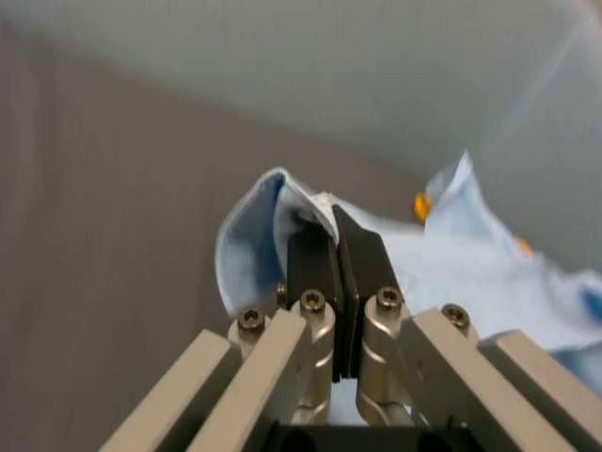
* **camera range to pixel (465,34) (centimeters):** 57.3
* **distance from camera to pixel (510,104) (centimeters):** 65.7
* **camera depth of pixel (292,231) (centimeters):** 13.4
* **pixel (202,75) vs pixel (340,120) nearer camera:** pixel (202,75)
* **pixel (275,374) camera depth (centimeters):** 6.8
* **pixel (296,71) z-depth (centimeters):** 54.8
